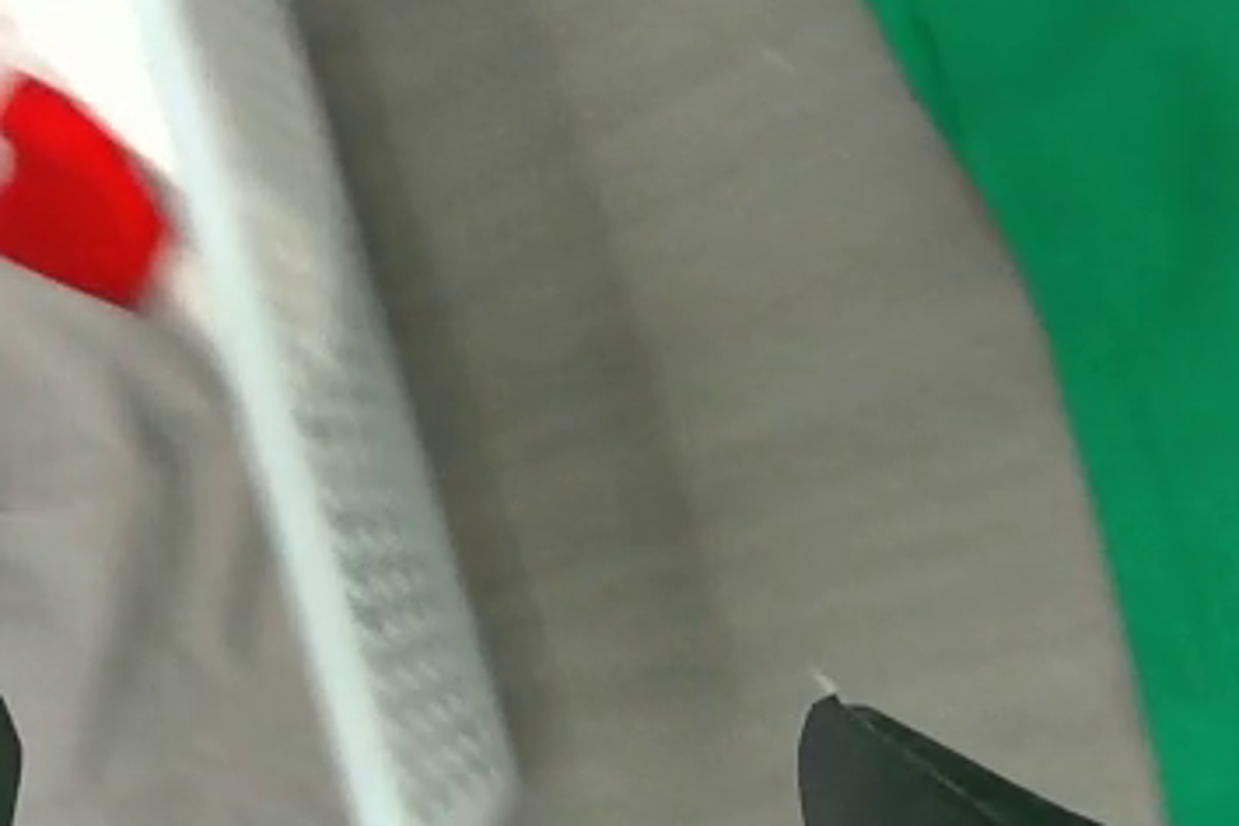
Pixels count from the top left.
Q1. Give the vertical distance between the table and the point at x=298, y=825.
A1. about 54 millimeters

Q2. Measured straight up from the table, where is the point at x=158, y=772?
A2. about 80 millimeters

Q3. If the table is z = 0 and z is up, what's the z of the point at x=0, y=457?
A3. about 107 millimeters

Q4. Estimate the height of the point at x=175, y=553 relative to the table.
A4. about 84 millimeters

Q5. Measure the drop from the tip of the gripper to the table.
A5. about 195 millimeters

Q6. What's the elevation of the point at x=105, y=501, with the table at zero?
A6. about 101 millimeters

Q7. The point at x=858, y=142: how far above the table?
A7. about 0 millimeters

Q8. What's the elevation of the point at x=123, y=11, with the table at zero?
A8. about 97 millimeters

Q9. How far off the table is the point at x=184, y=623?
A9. about 79 millimeters

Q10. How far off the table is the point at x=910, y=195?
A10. about 0 millimeters

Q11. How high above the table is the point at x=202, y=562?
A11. about 77 millimeters

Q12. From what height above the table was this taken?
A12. about 317 millimeters

